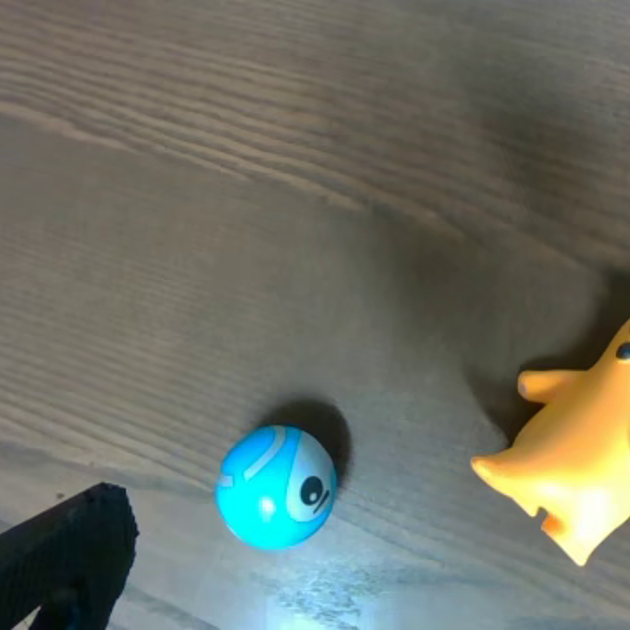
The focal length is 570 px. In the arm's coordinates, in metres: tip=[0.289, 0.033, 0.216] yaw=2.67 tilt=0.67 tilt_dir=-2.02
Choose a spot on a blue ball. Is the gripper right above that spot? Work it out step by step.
Blue ball: at (277, 482)
Spot straight below the gripper: (397, 464)
Gap right in the picture ≈ -0.055 m
Gap up in the picture ≈ -0.007 m
Picture right, in the arm's axes = (cos(yaw), sin(yaw)) = (cos(2.67), sin(2.67)) = (-0.891, 0.454)
Picture up, in the arm's axes = (-sin(yaw), cos(yaw)) = (-0.454, -0.891)
Move = gap right * picture right + gap up * picture up = -0.055 * (-0.891, 0.454) + (-0.007) * (-0.454, -0.891) = (0.052, -0.019) m
New position = tip + move = (0.289, 0.033) + (0.052, -0.019) = (0.341, 0.014) m
Distance to move = sqrt(0.052^2 + (-0.019)^2) = 0.055 m
Lined up (within 0.02 m)? 0.055 >= 0.02, so no
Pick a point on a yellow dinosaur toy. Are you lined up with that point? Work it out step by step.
Yellow dinosaur toy: at (592, 454)
Spot straight below the gripper: (397, 464)
Gap right in the picture ≈ 0.088 m
Gap up in the picture ≈ 0.007 m
Picture right, in the arm's axes = (cos(yaw), sin(yaw)) = (cos(2.67), sin(2.67)) = (-0.891, 0.454)
Picture up, in the arm's axes = (-sin(yaw), cos(yaw)) = (-0.454, -0.891)
Move = gap right * picture right + gap up * picture up = 0.088 * (-0.891, 0.454) + 0.007 * (-0.454, -0.891) = (-0.082, 0.034) m
New position = tip + move = (0.289, 0.033) + (-0.082, 0.034) = (0.207, 0.067) m
Distance to move = sqrt((-0.082)^2 + 0.034^2) = 0.089 m
Lined up (within 0.02 m)? 0.089 >= 0.02, so no
